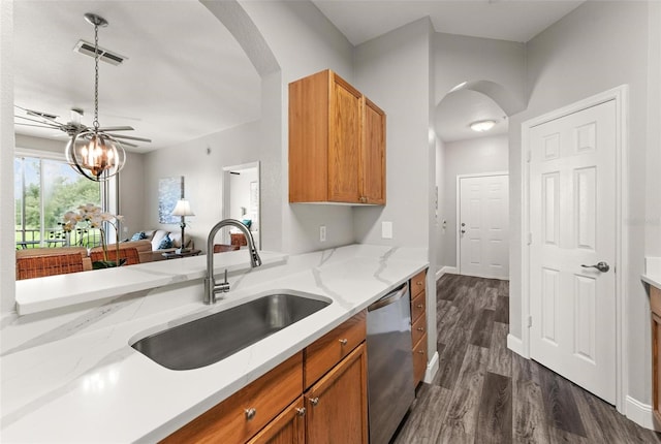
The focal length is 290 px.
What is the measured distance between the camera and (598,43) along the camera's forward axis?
6.44 ft

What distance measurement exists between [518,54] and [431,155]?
4.36ft

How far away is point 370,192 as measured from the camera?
6.95 ft

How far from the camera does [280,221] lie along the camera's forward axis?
5.86 feet

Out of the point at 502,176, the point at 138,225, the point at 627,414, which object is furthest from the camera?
the point at 138,225

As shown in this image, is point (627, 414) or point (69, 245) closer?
point (627, 414)

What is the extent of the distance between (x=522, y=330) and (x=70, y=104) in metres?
5.94

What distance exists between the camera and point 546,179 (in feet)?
7.66

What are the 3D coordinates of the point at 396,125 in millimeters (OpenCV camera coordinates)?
(525, -773, 2320)

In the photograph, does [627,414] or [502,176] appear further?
[502,176]

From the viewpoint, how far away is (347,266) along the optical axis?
6.74 feet

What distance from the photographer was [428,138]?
2.17 meters

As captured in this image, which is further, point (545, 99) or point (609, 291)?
point (545, 99)

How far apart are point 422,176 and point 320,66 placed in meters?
1.10

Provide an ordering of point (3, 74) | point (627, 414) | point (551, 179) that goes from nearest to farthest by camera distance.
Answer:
point (3, 74) < point (627, 414) < point (551, 179)

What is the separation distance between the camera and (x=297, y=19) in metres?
1.90

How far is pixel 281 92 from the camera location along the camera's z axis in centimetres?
178

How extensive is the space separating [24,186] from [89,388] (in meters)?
6.79

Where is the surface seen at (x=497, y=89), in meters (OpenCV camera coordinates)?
(1.46, -1.16, 2.53)

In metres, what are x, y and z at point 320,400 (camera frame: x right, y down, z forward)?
(-0.04, 0.64, 1.04)

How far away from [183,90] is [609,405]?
4857 millimetres

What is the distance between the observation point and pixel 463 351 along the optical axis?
8.59 ft

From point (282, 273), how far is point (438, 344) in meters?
1.90
